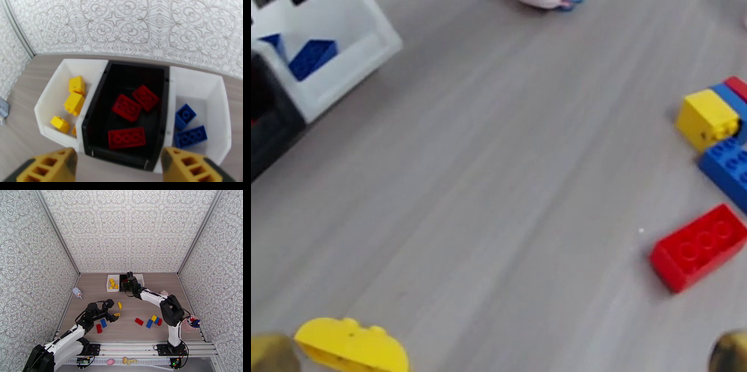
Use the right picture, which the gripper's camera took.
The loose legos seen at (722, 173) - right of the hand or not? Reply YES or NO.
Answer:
YES.
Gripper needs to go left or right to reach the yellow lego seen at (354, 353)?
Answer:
Left, as far as I can tell.
